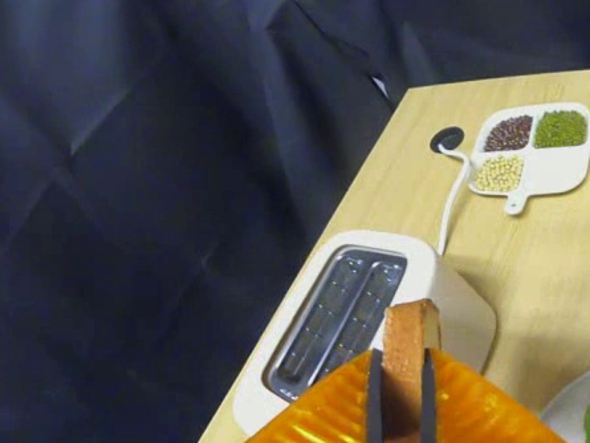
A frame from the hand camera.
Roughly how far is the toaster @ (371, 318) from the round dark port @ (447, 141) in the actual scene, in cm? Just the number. 43.0
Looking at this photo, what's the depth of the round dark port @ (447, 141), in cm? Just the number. 62.0
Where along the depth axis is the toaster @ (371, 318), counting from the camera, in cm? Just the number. 29.5
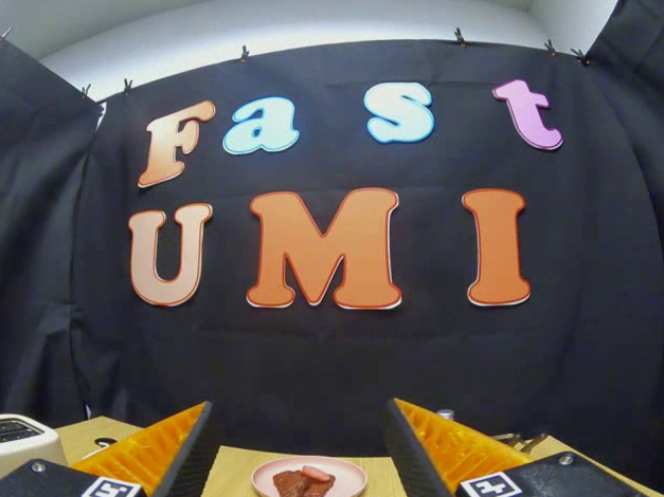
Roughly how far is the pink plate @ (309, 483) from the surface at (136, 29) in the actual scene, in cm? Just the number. 239.6
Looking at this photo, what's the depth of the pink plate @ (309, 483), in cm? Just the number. 45.9
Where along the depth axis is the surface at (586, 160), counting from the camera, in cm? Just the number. 77.4
